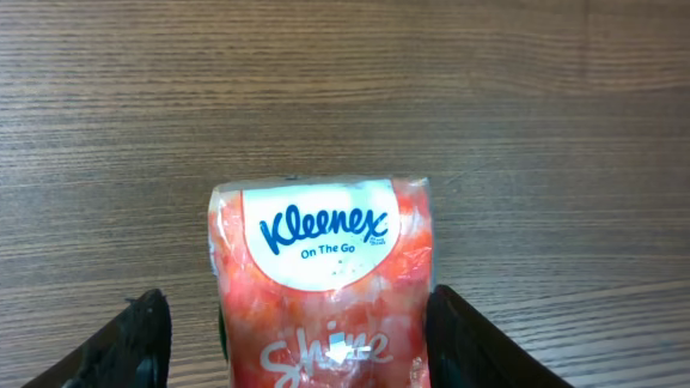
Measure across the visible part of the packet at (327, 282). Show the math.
Physical size ≈ 4.9 cm
Endpoints: (218, 282), (433, 282)
Size in pixels = 433 - 218 = 215 px
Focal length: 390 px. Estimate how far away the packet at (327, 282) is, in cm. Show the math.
Depth = focal length · physical size / size in pixels = 390 · 4.9 / 215 = 8.9 cm
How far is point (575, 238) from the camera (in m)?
0.231
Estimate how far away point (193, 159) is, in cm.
19.2
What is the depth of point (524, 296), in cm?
22.6
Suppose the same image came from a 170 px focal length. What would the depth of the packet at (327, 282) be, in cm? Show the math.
Depth = focal length · physical size / size in pixels = 170 · 4.9 / 215 = 3.9 cm
